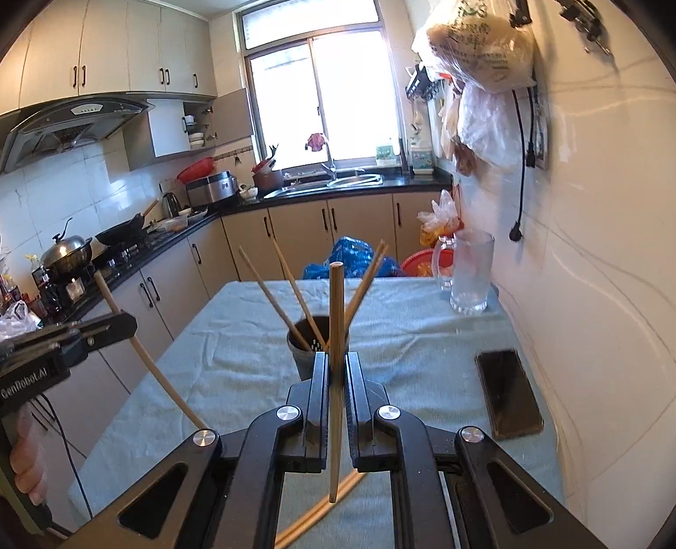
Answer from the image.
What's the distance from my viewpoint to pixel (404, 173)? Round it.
It's 174cm away.
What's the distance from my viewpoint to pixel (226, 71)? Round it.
It's 158cm away.
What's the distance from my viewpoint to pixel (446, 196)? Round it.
It's 113cm away.
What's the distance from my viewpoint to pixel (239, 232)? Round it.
It's 165cm away.
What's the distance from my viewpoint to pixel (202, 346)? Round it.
It's 49cm away.
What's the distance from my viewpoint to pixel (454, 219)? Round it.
It's 116cm away.
